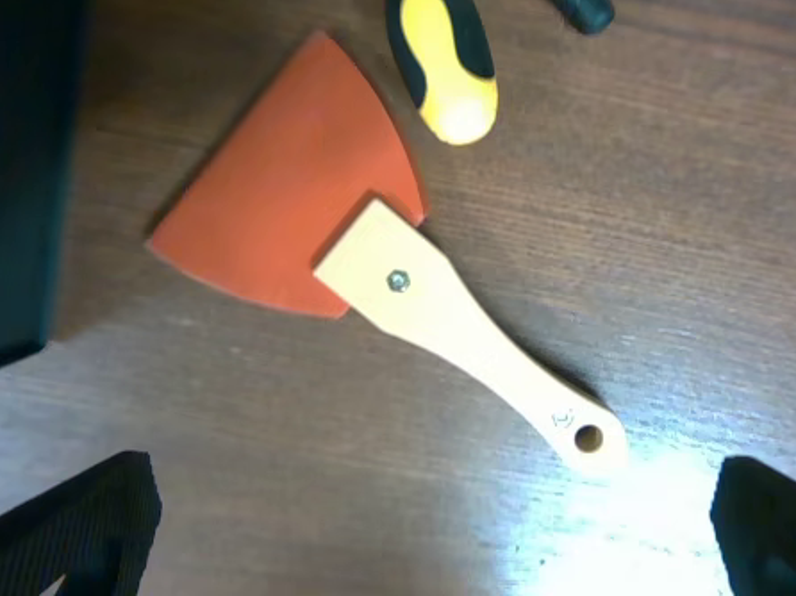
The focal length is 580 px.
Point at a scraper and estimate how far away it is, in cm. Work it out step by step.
Pixel: (286, 229)
Edge pixels: (231, 136), (627, 456)
Span in pixels = √((627 − 231)² + (456 − 136)²) = 509 px
Physical span ≈ 18.0 cm
Distance from the camera = focal length × physical span ÷ span in pixels = 580 × 18.0 ÷ 509 = 20.5 cm
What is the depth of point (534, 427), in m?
0.222
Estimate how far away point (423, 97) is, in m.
0.185
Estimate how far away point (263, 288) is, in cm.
20.2
